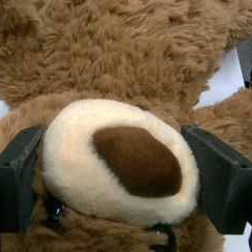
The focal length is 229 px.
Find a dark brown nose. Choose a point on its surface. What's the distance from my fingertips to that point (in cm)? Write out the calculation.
Where the fingertips would meet: at (111, 141), depth ≈ 11.4 cm
Dark brown nose: at (138, 160), depth ≈ 7.8 cm
Forward = object depth - fingertip depth = 7.8 - 11.4 = -3.6 cm
Right of the fingertips ≈ 0.6 cm
Down from the fingertips ≈ 0.4 cm
Distance = √(forward² + right² + down²) = √((-3.6)² + 0.6² + 0.4²) = 3.7 cm
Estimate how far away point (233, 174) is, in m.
0.067
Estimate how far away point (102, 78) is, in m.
0.152
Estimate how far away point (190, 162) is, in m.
0.086
